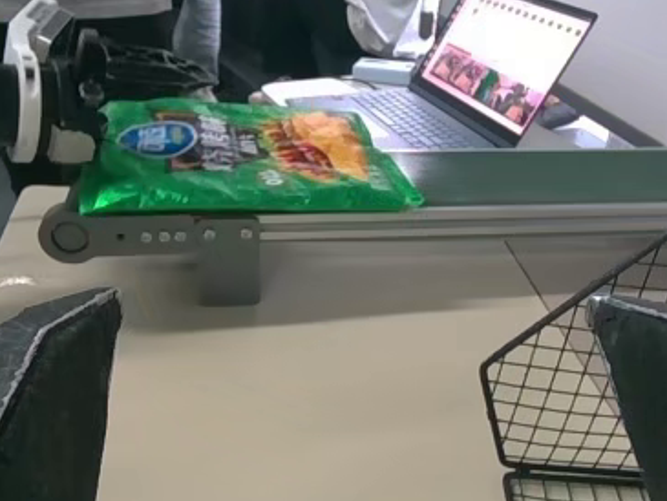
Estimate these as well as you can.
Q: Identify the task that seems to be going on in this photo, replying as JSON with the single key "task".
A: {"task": "handling a bag of snacks on a conveyor belt with a robot gripper"}
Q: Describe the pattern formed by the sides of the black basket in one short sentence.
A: The black basket has a wire mesh pattern with a grid of small openings.
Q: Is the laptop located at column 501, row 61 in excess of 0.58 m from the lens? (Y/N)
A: Y
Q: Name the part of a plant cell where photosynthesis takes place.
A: The chloroplast
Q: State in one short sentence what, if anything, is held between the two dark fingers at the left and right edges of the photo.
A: Nothing is held between the two dark fingers, which are wide apart.
